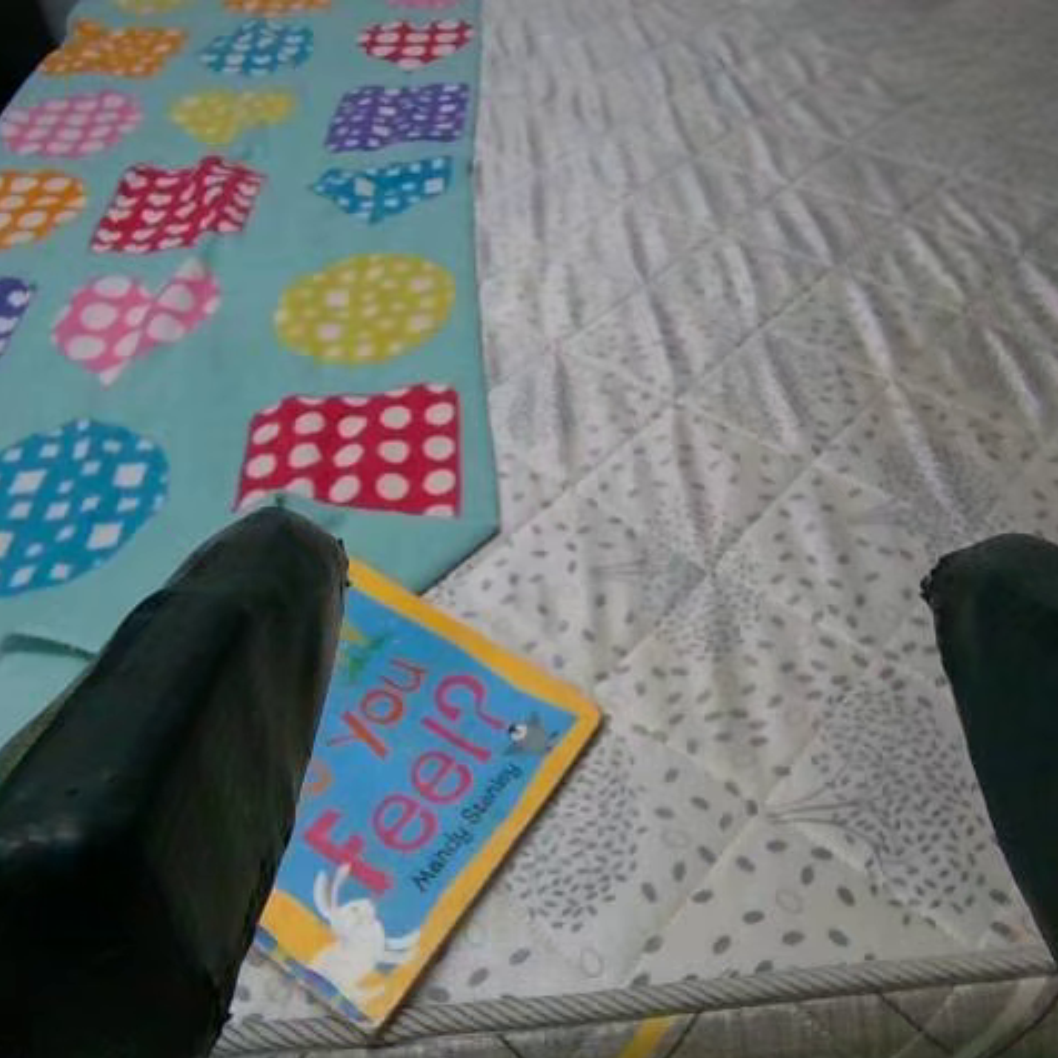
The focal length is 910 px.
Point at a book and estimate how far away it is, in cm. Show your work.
Pixel: (445, 739)
Opposite edges: (285, 966), (479, 637)
Size in pixels = sqrt((479 - 285)**2 + (966 - 637)**2) = 382 px
True size ~ 16.2 cm
Depth = focal length * true size / size in pixels = 910 * 16.2 / 382 = 38.6 cm
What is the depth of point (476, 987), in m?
0.34
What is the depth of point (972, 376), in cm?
56.9
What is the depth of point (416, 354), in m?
0.60
